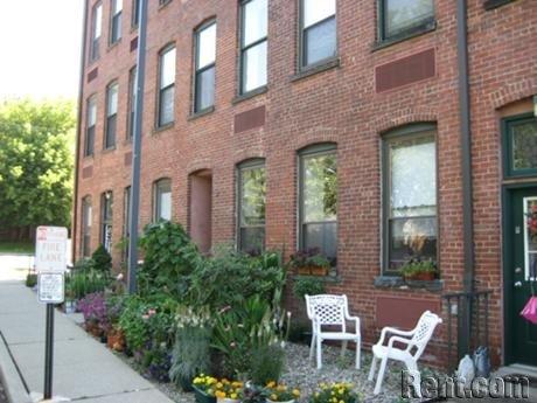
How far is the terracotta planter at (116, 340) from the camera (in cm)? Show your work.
Opposite edges: (118, 330), (118, 351)
Actual span ≈ 30.7 cm
Apparent span = 351 - 330 = 21 px
Focal length ≈ 580 px
Depth = focal length · actual span / apparent span = 580 · 30.7 / 21 = 847.9 cm
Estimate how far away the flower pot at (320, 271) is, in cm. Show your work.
Opposite edges: (310, 270), (328, 271)
Actual span ≈ 27.8 cm
Apparent span = √((328 - 310)² + (271 - 270)²) = 18 px
Depth = focal length · actual span / apparent span = 580 · 27.8 / 18 = 895.8 cm
